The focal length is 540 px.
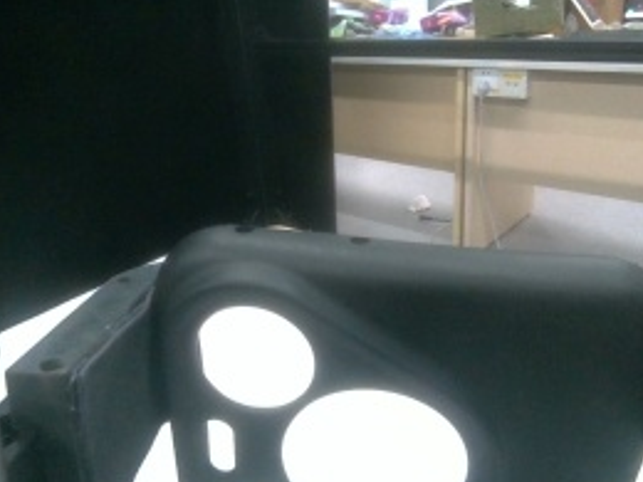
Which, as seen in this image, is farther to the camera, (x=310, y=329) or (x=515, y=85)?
(x=515, y=85)

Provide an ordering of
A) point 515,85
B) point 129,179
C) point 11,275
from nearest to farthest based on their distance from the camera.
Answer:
point 11,275 < point 129,179 < point 515,85

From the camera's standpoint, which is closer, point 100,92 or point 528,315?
point 528,315

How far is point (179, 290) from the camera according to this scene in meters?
0.082

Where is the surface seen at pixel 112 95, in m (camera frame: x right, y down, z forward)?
(-0.495, -0.346, 1.303)

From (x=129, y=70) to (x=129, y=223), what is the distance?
0.379 meters

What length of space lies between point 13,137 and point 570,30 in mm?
1525

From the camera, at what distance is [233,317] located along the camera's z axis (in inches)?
3.16

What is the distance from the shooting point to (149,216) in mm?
1450

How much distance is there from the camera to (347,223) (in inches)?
90.63

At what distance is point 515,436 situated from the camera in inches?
3.19

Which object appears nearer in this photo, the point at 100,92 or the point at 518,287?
the point at 518,287

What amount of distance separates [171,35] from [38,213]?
0.557 metres

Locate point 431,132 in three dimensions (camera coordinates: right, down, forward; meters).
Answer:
(0.369, -0.363, 1.791)

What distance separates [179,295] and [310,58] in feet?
4.641

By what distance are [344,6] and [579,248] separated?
1267 millimetres

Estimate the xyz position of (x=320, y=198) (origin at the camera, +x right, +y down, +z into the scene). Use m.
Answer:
(-0.002, -0.121, 1.571)

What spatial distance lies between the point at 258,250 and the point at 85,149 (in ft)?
4.339

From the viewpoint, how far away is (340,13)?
1.996 metres

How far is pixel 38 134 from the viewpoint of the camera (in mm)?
1176

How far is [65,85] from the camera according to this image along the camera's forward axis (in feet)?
3.975

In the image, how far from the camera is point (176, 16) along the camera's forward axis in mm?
1388

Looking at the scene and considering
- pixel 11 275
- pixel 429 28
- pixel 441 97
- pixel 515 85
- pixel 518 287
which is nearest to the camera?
pixel 518 287
